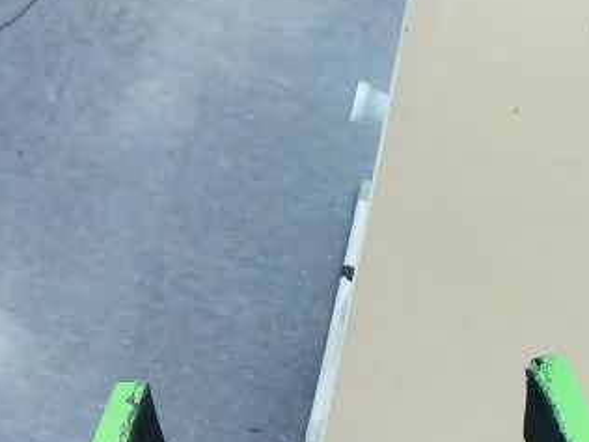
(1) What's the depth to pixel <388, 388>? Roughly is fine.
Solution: Somewhere near 35 cm.
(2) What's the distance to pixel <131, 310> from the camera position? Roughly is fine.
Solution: Looks like 128 cm.
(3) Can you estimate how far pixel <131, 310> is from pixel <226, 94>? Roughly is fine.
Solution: My estimate is 48 cm.
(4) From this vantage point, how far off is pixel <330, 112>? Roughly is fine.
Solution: Roughly 139 cm.
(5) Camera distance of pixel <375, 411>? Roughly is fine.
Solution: Looks like 35 cm.
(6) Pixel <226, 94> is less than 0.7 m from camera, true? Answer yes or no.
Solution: no
